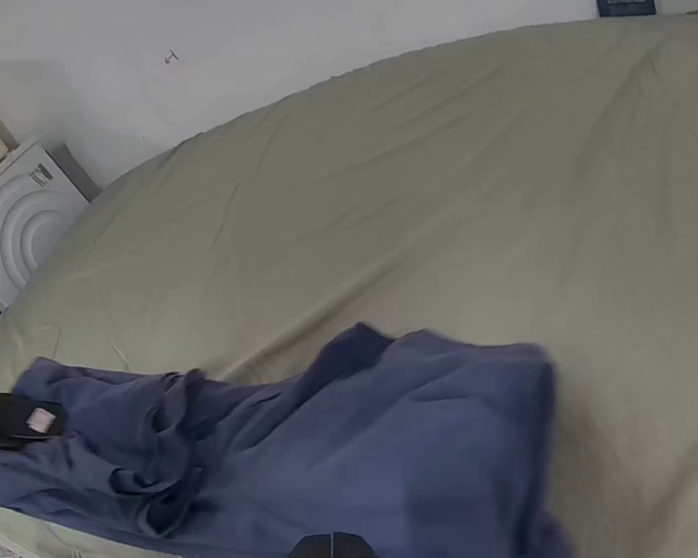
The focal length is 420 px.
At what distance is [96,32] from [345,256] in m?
1.38

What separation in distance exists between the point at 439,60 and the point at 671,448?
0.86 meters

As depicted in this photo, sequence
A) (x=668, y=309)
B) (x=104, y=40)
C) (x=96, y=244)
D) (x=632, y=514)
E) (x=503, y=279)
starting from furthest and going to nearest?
(x=104, y=40)
(x=96, y=244)
(x=503, y=279)
(x=668, y=309)
(x=632, y=514)

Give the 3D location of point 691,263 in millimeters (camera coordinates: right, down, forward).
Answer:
(266, -26, 258)

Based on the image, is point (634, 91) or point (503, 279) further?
point (634, 91)

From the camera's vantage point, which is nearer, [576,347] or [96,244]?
[576,347]

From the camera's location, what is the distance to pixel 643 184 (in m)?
0.34

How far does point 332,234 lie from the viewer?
0.46 meters

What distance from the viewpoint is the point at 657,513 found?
0.16m

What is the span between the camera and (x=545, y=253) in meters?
0.32

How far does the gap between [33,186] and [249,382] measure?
1.44 meters

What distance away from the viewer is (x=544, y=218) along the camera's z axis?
0.35 meters

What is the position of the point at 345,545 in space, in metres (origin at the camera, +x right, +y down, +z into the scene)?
(0.000, 0.064, 0.087)

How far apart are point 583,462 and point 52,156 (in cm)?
199.9

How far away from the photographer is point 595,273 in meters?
0.29

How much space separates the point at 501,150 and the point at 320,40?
0.88m

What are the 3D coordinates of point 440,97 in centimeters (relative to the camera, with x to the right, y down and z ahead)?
(14.6, -29.6, 63.7)

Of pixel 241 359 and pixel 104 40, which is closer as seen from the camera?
pixel 241 359

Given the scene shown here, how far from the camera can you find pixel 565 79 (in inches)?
21.57

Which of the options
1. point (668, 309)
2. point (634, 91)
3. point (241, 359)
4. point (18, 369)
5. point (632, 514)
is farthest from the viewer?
point (18, 369)

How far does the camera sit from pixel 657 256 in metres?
0.28

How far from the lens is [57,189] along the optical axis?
1326mm

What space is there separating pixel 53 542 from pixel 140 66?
1.39 m
